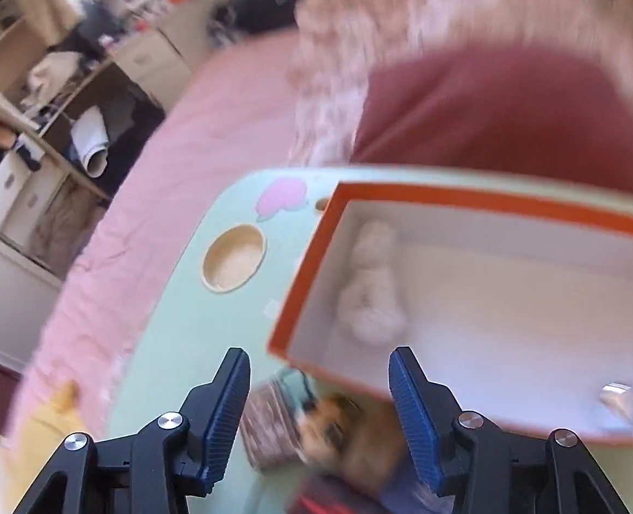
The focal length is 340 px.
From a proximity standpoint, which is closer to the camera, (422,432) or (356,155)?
(422,432)

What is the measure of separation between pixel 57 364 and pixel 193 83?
2.979 feet

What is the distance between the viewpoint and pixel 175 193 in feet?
2.133

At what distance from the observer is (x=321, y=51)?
2.072 ft

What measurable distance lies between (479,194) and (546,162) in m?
0.103

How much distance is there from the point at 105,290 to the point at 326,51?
69.1 cm

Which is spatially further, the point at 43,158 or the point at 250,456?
the point at 43,158

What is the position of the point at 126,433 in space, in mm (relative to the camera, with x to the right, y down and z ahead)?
(-164, 150, 226)

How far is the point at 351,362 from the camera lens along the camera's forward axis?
19.4cm

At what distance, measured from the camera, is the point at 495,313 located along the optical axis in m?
0.176

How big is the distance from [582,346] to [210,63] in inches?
48.28

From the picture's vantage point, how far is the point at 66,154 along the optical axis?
121.6cm

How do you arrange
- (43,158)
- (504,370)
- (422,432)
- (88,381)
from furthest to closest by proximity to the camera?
(43,158), (88,381), (504,370), (422,432)

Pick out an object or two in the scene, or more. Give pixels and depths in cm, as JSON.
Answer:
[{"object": "orange box", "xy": [482, 313], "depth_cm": 18.0}, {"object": "white plush", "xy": [373, 286], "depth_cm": 19.1}]

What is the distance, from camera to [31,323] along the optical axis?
1148mm

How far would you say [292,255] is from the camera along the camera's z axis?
258mm

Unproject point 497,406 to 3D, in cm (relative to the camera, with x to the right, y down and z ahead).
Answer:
(9.8, 7.9, 14.9)

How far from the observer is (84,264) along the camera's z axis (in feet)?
2.302
